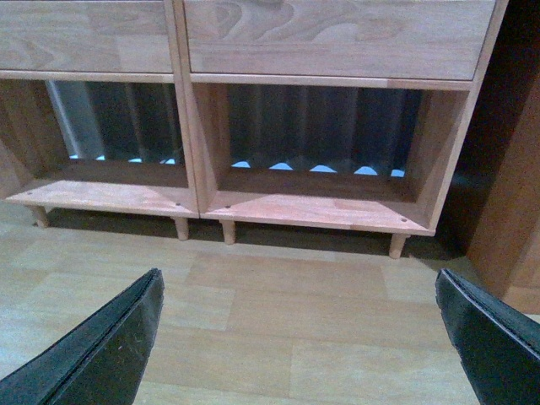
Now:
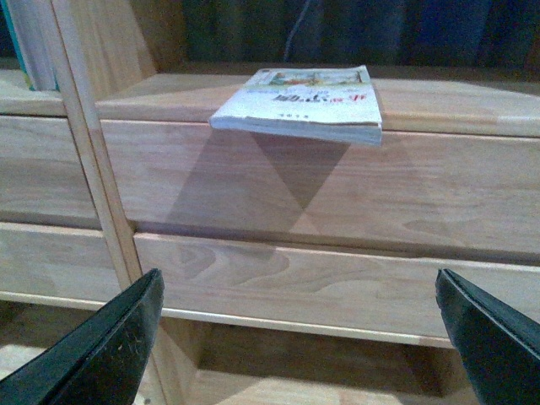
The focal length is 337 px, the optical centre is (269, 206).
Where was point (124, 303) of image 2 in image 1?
on the gripper
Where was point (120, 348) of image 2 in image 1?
on the gripper
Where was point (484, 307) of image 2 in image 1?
on the gripper
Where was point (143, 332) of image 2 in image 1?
on the gripper
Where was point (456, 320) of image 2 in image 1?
on the gripper
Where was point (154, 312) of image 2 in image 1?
on the gripper
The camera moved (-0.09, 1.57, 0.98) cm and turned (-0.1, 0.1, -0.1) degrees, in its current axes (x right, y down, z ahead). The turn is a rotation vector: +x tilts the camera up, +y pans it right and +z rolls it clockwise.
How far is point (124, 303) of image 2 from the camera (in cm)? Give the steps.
Match in image 1: it moves with the camera, so can't triangulate
Depth ~ 8.1 cm
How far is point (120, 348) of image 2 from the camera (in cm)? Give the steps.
Match in image 1: it moves with the camera, so can't triangulate
Depth ~ 7.6 cm
